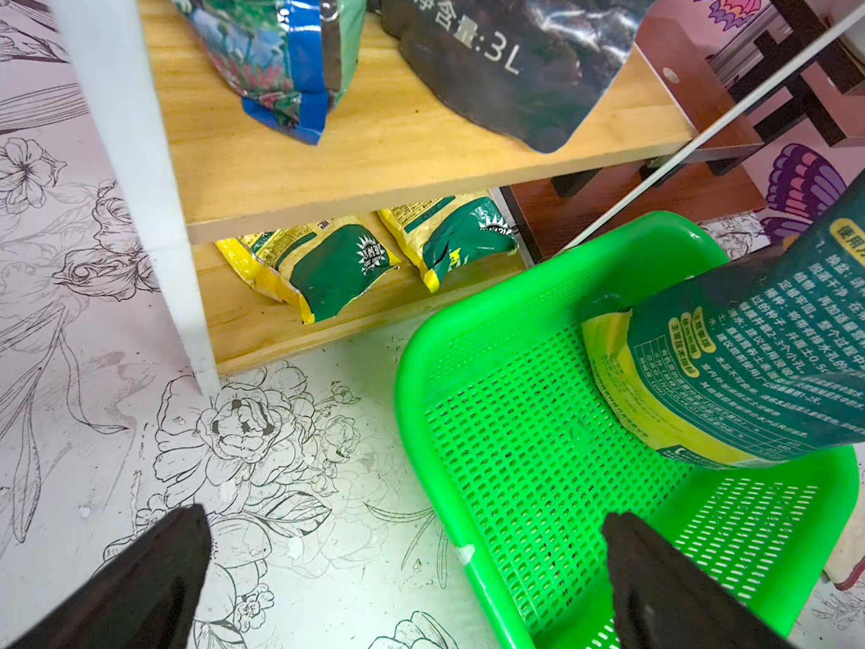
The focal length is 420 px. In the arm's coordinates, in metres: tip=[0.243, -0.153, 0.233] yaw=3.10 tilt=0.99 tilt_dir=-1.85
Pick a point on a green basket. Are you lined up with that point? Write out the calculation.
Green basket: pixel (522, 452)
Spot straight below the gripper: (292, 532)
Gap right in the image: about 0.185 m
Gap up in the image: about 0.056 m
Image right, in the arm's axes = (cos(yaw), sin(yaw)) = (cos(3.10), sin(3.10)) = (-0.999, 0.042)
Image up, in the arm's axes = (-sin(yaw), cos(yaw)) = (-0.042, -0.999)
Move = gap right * image right + gap up * image up = 0.185 * (-0.999, 0.042) + 0.056 * (-0.042, -0.999) = (-0.187, -0.048) m
Target = tip + move = (0.243, -0.153) + (-0.187, -0.048) = (0.056, -0.201) m
Distance to move = sqrt((-0.187)^2 + (-0.048)^2) = 0.193 m
Lined up (within 0.02 m)? 0.193 >= 0.02, so no
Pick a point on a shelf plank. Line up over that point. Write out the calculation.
Shelf plank: pixel (397, 151)
Spot straight below the gripper: (292, 532)
Gap right in the image: about 0.002 m
Gap up in the image: about 0.124 m
Image right, in the arm's axes = (cos(yaw), sin(yaw)) = (cos(3.10), sin(3.10)) = (-0.999, 0.042)
Image up, in the arm's axes = (-sin(yaw), cos(yaw)) = (-0.042, -0.999)
Move = gap right * image right + gap up * image up = 0.002 * (-0.999, 0.042) + 0.124 * (-0.042, -0.999) = (-0.007, -0.124) m
Target = tip + move = (0.243, -0.153) + (-0.007, -0.124) = (0.236, -0.277) m
Distance to move = sqrt((-0.007)^2 + (-0.124)^2) = 0.124 m
Lined up to begin with (within 0.02 m)? 0.124 >= 0.02, so no
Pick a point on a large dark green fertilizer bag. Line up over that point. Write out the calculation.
Large dark green fertilizer bag: pixel (821, 348)
Spot straight below the gripper: (292, 532)
Gap right in the image: about 0.258 m
Gap up in the image: about 0.084 m
Image right, in the arm's axes = (cos(yaw), sin(yaw)) = (cos(3.10), sin(3.10)) = (-0.999, 0.042)
Image up, in the arm's axes = (-sin(yaw), cos(yaw)) = (-0.042, -0.999)
Move = gap right * image right + gap up * image up = 0.258 * (-0.999, 0.042) + 0.084 * (-0.042, -0.999) = (-0.261, -0.073) m
Target = tip + move = (0.243, -0.153) + (-0.261, -0.073) = (-0.018, -0.226) m
Distance to move = sqrt((-0.261)^2 + (-0.073)^2) = 0.271 m
Lined up to begin with (within 0.02 m)? 0.271 >= 0.02, so no
